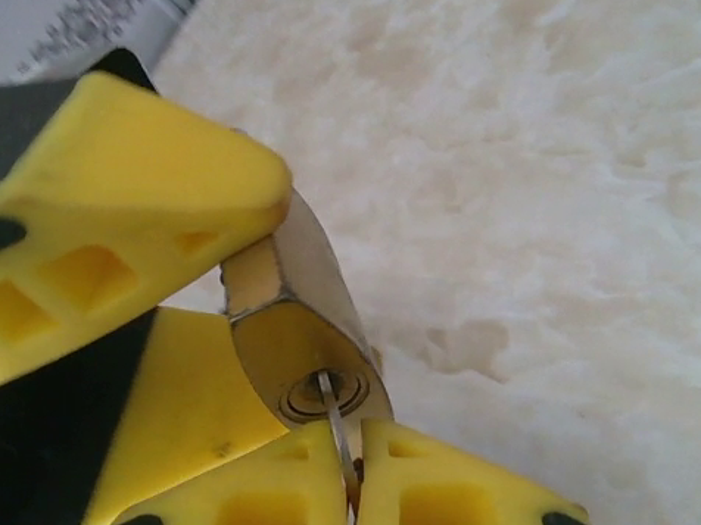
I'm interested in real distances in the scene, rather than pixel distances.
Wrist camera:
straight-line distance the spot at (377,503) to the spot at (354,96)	37 cm.
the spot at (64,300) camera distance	8 cm.
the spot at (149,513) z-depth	7 cm.
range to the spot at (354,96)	40 cm.
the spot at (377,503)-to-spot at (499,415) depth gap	17 cm.
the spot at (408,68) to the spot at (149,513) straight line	36 cm.
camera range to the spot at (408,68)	38 cm.
